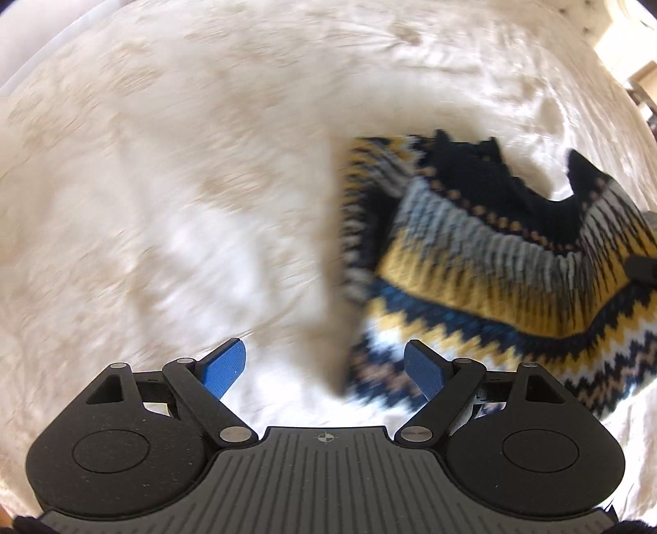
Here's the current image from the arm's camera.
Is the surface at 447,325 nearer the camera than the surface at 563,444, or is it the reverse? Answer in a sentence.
The surface at 563,444 is nearer the lens.
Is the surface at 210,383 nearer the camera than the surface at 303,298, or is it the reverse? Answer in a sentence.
The surface at 210,383 is nearer the lens.
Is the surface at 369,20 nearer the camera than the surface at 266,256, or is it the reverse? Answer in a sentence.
The surface at 266,256 is nearer the lens.
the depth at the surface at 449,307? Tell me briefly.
Around 8.1 inches.
